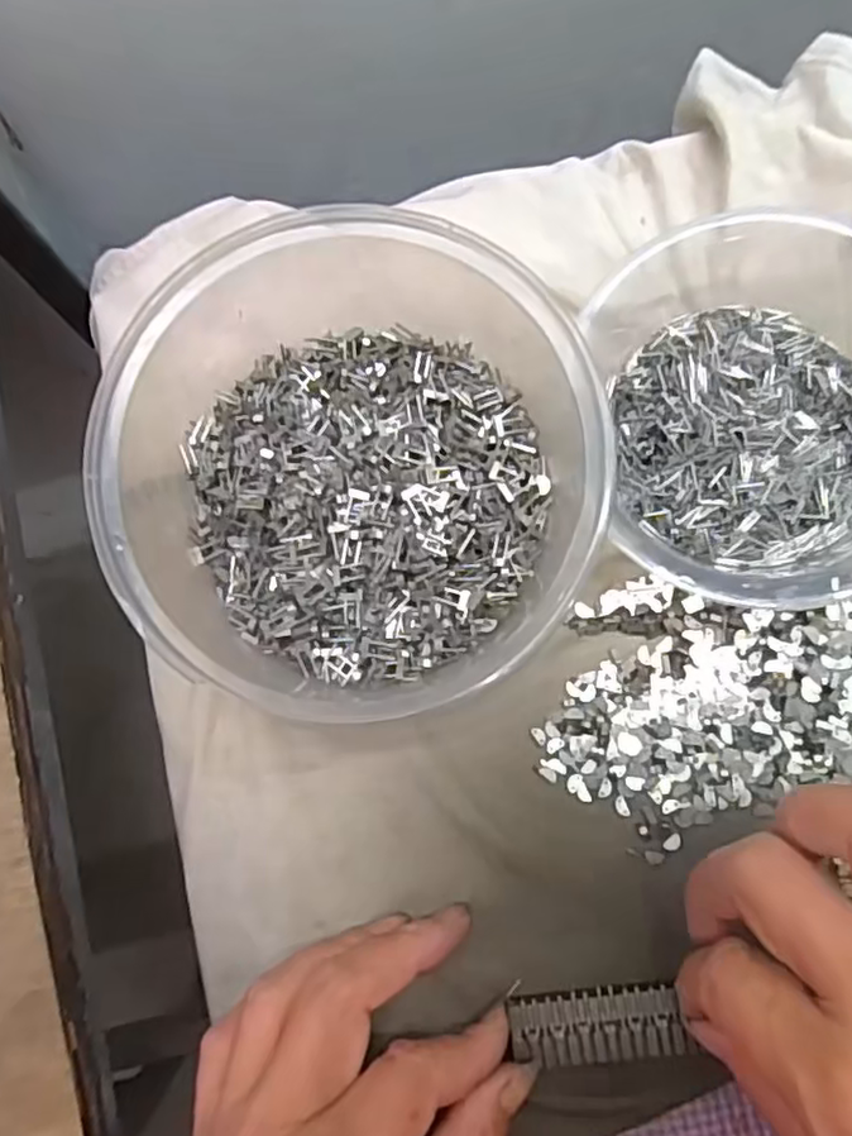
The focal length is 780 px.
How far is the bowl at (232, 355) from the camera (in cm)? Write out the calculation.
Edges: (84, 464), (612, 464)
Physical size: about 16.1 cm
Size in pixels = 612 - 84 = 528 px
Depth = focal length * physical size / size in pixels = 780 * 16.1 / 528 = 23.8 cm
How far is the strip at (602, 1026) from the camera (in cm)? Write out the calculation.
Edges: (508, 1041), (684, 1023)
Physical size: about 5.3 cm
Size in pixels = sqrt((684 - 508)^2 + (1041 - 1023)^2) = 177 px
Depth = focal length * physical size / size in pixels = 780 * 5.3 / 177 = 23.4 cm
